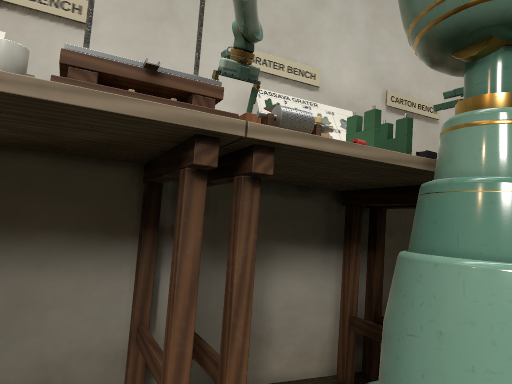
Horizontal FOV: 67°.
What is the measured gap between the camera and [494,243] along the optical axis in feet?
1.917

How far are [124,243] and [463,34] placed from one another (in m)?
1.024

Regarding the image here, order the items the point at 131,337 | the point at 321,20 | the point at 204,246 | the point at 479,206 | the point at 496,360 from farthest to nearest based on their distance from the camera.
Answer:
the point at 321,20 > the point at 204,246 > the point at 131,337 > the point at 479,206 > the point at 496,360

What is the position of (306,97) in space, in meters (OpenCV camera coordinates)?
(0.199, -0.372, 1.517)

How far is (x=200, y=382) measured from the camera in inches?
50.26

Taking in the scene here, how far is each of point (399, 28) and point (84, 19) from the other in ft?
4.394

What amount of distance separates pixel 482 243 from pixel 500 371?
0.588ft

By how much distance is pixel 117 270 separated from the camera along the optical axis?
46.37 inches

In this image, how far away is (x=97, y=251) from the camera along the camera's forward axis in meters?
1.155

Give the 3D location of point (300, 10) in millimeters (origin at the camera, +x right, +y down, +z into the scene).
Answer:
(176, -718, 1523)

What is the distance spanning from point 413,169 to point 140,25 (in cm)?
94.7

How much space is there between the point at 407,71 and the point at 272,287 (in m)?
1.164

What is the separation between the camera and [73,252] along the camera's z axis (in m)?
1.126

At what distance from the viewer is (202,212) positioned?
78.2 centimetres

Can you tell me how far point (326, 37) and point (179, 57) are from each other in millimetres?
639

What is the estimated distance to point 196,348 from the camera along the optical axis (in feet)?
3.293

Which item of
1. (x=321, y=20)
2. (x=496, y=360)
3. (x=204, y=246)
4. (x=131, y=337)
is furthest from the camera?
(x=321, y=20)

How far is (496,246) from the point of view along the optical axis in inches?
22.92

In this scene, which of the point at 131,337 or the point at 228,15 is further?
the point at 228,15

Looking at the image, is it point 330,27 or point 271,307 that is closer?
point 271,307

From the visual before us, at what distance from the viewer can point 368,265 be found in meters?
1.547

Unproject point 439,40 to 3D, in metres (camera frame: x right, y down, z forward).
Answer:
(0.337, -0.278, 0.706)
